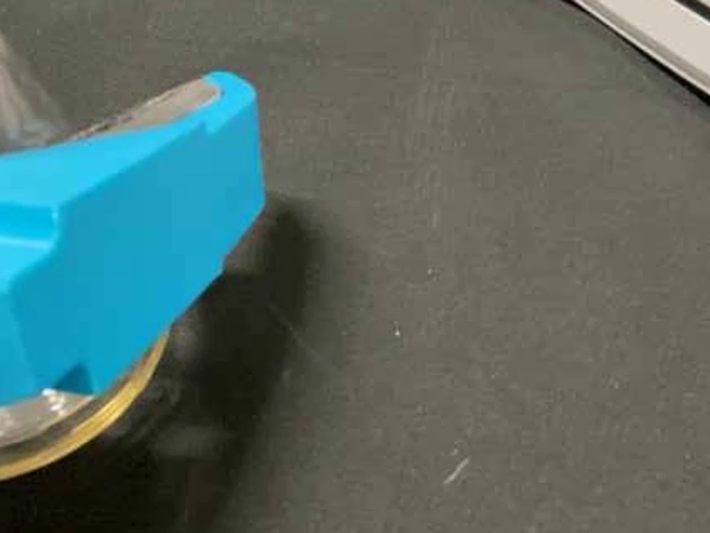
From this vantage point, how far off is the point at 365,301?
Around 20.7 cm
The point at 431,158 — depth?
Around 24.5 cm
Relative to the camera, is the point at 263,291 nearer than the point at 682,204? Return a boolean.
True
